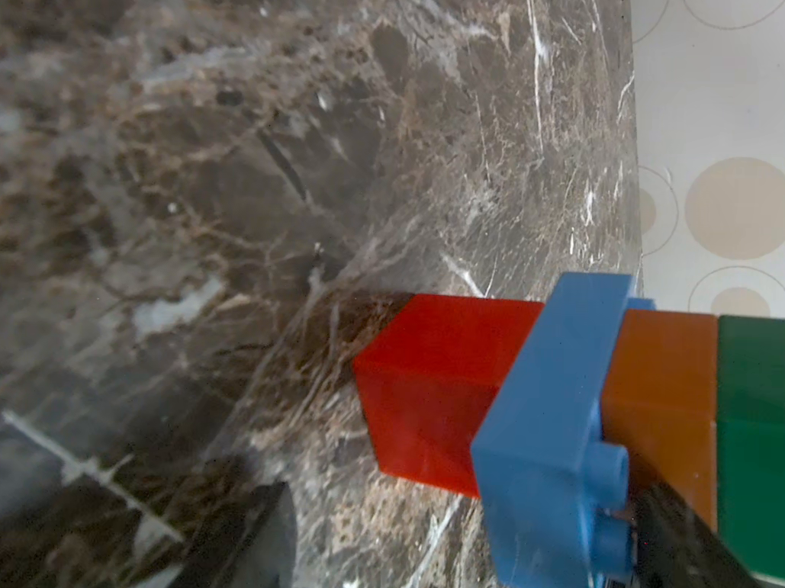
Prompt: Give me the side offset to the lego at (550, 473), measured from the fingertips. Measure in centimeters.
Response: Right: 1.5 cm

